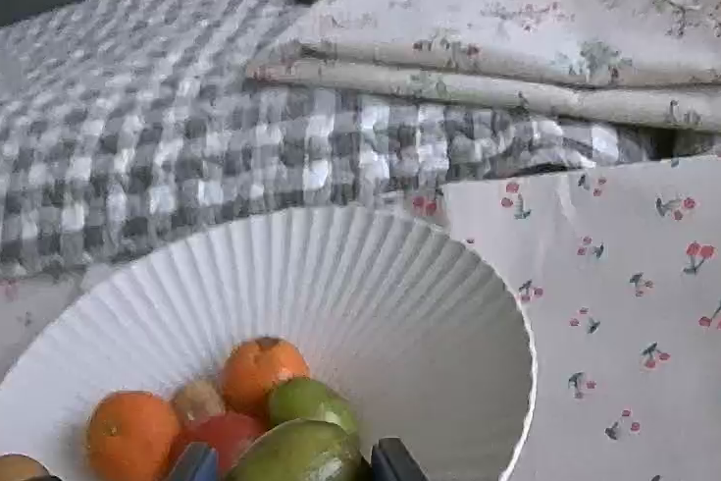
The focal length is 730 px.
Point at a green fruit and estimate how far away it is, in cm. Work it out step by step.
Location: (296, 399)
Endpoints: (268, 398), (352, 409)
Size in pixels = √((352 - 268)² + (409 - 398)²) = 85 px
True size ≈ 3.0 cm
Depth = focal length × true size / size in pixels = 730 × 3.0 / 85 = 25.8 cm
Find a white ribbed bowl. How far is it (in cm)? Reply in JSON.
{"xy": [394, 314], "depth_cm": 28.7}
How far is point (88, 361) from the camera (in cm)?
31.1
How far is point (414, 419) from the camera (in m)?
0.252
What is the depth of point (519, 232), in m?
0.320
